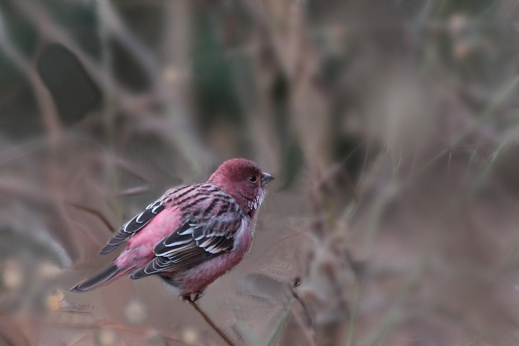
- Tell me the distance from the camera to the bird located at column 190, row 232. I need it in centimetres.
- roughly 44.9 cm
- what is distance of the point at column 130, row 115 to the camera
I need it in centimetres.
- roughly 52.1 cm
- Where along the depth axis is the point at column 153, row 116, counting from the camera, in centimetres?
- roughly 51.5 cm
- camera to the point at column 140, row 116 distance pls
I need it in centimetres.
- roughly 51.8 cm
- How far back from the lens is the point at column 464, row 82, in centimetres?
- roughly 53.4 cm
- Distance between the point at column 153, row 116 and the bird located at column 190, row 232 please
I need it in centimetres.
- roughly 10.1 cm
